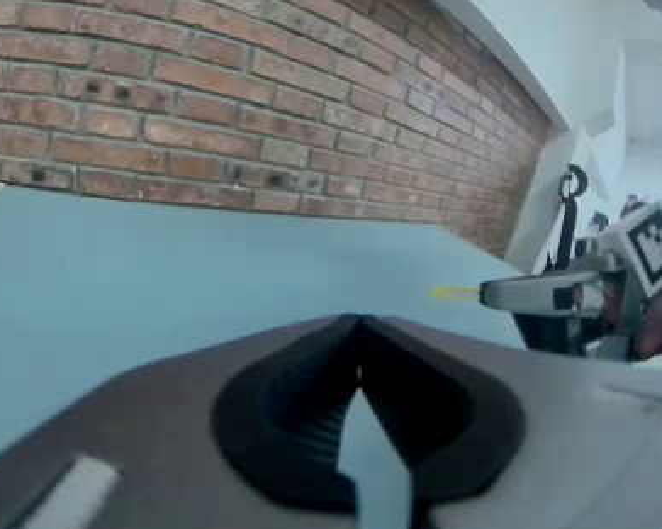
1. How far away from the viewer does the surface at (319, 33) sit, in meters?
about 0.400 m
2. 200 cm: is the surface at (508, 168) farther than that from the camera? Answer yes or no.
no
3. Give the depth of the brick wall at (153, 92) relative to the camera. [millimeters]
about 349 mm
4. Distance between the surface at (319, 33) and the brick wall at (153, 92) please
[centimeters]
about 35.7 cm
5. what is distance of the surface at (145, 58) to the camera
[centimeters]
about 30.8 cm
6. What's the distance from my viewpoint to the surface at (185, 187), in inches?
about 18.6 in
